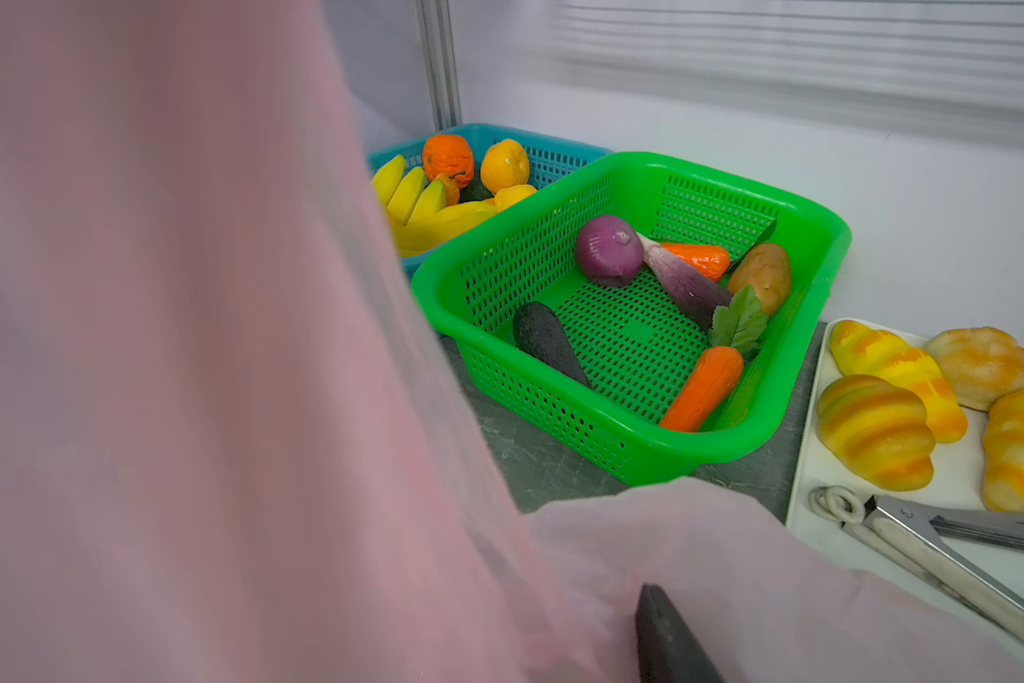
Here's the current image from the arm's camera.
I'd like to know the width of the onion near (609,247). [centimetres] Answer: 7.3
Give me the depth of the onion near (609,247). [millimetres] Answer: 437
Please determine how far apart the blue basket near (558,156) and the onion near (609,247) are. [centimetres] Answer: 21.1
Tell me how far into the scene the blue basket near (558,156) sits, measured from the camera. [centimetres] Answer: 57.7
